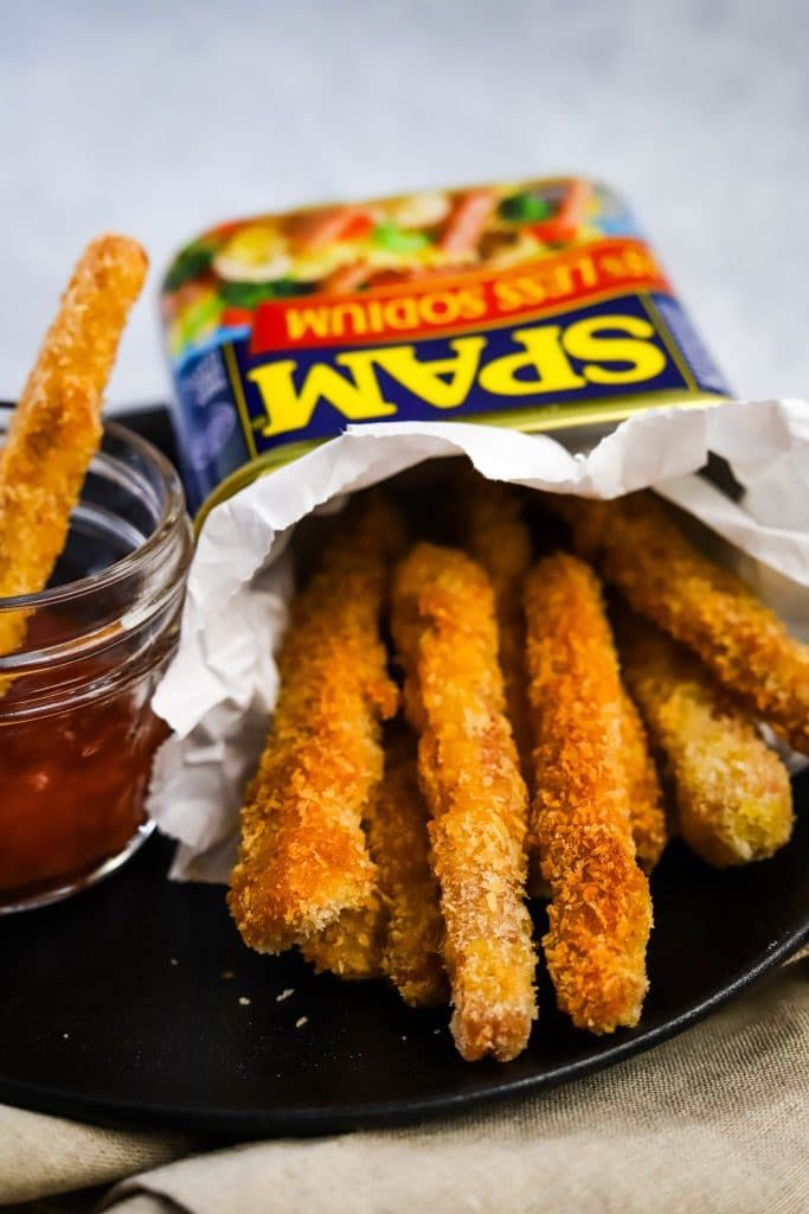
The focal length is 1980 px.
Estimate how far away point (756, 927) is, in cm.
31.7
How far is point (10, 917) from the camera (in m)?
0.33
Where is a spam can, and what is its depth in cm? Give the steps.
Pixel: (418, 323)
Endpoints: (171, 352), (675, 299)
Size in pixels = √((675 − 171)² + (352 − 299)²) = 507 px
Real size ≈ 9.7 cm
Distance from the camera = focal length × real size ÷ size in pixels = 1980 × 9.7 ÷ 507 = 37.9 cm
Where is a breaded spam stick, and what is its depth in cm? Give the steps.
Pixel: (469, 796)
Endpoints: (437, 548), (502, 1058)
Size in pixels = √((502 − 437)² + (1058 − 548)²) = 514 px
Real size ≈ 8.1 cm
Distance from the camera = focal length × real size ÷ size in pixels = 1980 × 8.1 ÷ 514 = 31.2 cm
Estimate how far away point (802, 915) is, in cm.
31.6
